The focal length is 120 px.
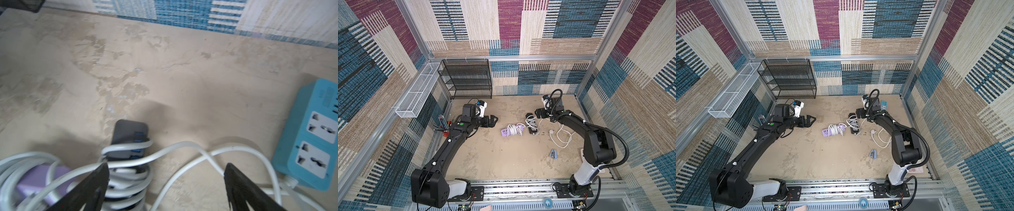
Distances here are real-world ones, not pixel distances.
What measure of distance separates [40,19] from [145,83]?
44.6cm

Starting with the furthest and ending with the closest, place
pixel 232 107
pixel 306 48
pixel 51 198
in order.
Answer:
1. pixel 306 48
2. pixel 232 107
3. pixel 51 198

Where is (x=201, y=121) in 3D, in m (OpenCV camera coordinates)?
(0.065, 0.030, 0.226)

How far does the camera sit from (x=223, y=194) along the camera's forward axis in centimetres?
18.7

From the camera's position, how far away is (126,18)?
1.185 feet

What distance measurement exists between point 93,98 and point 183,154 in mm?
226

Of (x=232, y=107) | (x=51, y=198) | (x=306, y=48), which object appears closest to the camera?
(x=51, y=198)

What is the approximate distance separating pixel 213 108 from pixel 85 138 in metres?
0.263

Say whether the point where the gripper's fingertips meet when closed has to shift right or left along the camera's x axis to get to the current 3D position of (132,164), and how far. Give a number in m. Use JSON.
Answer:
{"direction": "left", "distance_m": 0.048}

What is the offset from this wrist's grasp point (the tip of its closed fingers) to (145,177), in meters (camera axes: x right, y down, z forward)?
(-0.032, 0.047, 0.075)

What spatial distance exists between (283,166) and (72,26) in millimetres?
579

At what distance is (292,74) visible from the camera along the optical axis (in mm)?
236

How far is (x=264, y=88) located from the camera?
0.233 m

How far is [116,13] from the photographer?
36.3 centimetres

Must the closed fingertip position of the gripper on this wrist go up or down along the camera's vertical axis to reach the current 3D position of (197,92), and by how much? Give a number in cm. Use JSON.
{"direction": "up", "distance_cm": 7.5}

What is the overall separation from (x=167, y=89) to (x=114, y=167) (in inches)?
6.35

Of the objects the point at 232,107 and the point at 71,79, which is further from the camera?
the point at 71,79

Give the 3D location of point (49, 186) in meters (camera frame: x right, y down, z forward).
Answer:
(-0.127, 0.083, 0.128)

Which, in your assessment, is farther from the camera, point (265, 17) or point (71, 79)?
point (71, 79)

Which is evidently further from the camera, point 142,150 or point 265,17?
point 265,17

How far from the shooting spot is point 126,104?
0.838 feet

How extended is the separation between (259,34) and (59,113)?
0.488 meters

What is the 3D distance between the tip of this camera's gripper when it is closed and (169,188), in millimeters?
130

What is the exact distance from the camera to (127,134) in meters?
0.174

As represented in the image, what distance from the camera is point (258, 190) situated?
0.069 meters

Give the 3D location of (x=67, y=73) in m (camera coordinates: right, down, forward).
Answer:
(-0.251, -0.073, 0.301)

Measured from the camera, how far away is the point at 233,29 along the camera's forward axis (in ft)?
0.961
